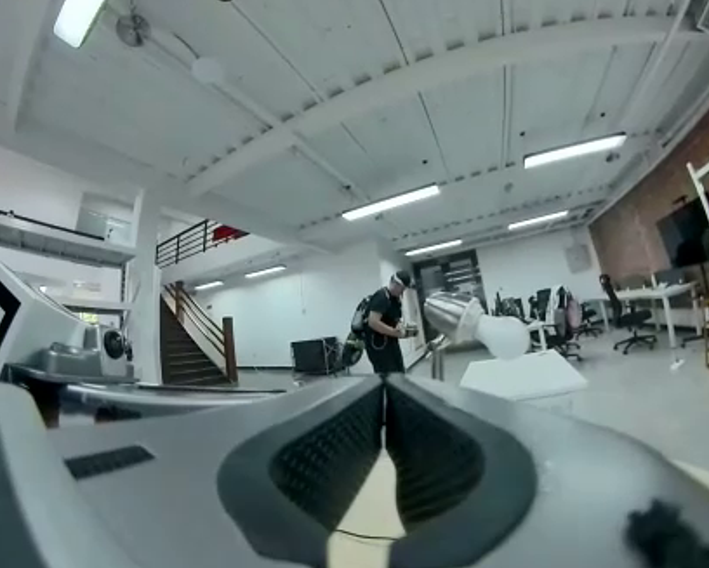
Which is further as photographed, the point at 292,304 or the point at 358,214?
the point at 292,304

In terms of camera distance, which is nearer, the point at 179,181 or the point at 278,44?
the point at 278,44

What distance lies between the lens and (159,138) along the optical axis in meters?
1.897

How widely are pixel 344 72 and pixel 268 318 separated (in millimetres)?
4825

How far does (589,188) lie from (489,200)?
7.351ft

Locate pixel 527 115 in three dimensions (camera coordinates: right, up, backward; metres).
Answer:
(1.732, 1.689, -1.959)

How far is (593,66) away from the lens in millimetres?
1203

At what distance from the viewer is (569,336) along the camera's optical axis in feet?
10.116

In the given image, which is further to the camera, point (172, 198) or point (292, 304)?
point (292, 304)

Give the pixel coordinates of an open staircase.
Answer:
(188, 343)

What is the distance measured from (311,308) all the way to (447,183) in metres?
3.370

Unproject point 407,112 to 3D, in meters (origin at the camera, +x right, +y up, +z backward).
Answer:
(0.440, 1.513, -1.966)

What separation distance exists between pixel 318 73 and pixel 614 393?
152.65 inches

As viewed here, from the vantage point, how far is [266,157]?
7.147 ft

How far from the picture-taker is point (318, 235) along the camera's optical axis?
4448 millimetres

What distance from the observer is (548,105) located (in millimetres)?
1771

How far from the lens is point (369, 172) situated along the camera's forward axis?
9.776 feet

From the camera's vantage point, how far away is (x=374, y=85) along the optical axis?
5.296 ft
